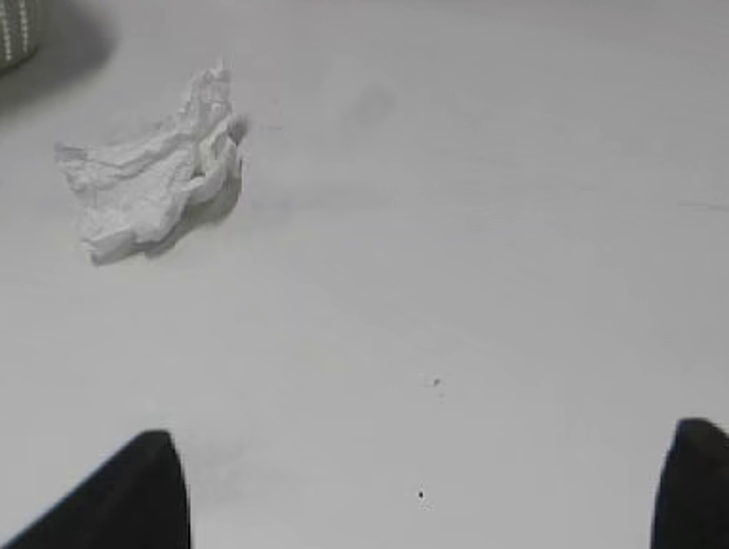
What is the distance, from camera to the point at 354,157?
48.1 centimetres

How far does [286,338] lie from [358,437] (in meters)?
0.059

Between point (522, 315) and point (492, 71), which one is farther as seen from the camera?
point (492, 71)

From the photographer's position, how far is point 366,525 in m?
0.346

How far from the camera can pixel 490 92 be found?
519 mm

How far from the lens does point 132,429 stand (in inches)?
14.70

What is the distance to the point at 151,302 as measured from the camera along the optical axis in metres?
0.416

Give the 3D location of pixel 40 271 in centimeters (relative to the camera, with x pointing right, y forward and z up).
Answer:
(-14.2, 42.6, 0.1)

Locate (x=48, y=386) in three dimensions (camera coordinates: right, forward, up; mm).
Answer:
(-126, 387, -45)

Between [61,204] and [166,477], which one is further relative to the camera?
[61,204]

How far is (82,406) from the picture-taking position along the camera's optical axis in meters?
0.380

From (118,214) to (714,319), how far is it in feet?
0.901

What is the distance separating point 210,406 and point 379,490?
0.078m

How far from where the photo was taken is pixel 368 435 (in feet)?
1.221

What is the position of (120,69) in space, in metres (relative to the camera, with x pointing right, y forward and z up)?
(-0.131, 0.524, 0.110)

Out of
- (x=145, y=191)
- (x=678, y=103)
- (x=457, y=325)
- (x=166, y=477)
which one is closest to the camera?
(x=166, y=477)

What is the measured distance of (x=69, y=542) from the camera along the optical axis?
9.1 centimetres

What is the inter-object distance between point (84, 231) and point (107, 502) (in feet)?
1.146

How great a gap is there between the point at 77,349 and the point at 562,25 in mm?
342

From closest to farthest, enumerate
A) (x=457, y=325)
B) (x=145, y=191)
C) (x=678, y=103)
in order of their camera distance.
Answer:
(x=457, y=325) → (x=145, y=191) → (x=678, y=103)

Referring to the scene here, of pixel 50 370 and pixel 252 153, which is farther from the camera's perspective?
pixel 252 153

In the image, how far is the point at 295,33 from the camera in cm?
55.1

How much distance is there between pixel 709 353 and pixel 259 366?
195 millimetres
